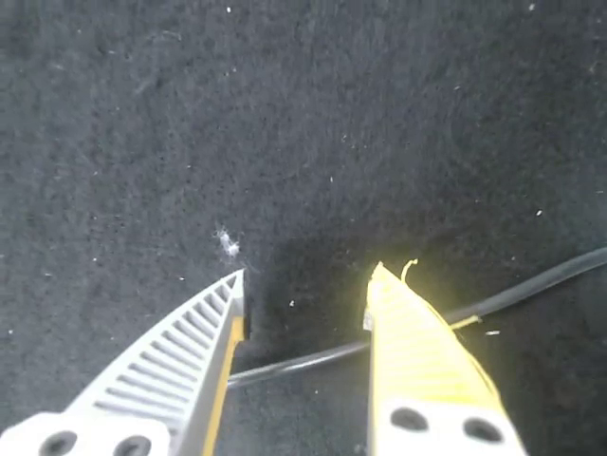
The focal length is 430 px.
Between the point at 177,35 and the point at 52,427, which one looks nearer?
the point at 52,427

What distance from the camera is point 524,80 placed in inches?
5.20

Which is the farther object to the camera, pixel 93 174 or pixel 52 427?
pixel 93 174

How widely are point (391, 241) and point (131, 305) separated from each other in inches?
3.31

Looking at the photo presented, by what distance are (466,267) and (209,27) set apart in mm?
108

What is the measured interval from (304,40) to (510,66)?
63 millimetres

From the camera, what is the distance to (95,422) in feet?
0.237

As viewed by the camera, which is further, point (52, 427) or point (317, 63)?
point (317, 63)

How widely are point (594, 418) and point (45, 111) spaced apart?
200mm

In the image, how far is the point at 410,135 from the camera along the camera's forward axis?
13.3cm

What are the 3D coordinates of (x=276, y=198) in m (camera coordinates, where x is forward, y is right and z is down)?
(0.134, -0.005, -0.007)

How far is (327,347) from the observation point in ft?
0.450

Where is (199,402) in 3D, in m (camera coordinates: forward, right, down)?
(0.081, -0.017, 0.034)

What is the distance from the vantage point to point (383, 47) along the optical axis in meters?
0.131

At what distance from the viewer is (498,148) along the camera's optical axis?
13.3cm

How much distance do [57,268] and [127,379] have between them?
0.067m

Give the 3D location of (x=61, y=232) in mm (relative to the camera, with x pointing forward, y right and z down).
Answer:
(135, -72, 3)

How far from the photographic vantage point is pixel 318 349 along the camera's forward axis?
13.7 cm

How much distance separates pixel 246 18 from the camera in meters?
0.130

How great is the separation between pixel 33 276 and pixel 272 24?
10.8 cm

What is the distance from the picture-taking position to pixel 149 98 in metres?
0.132
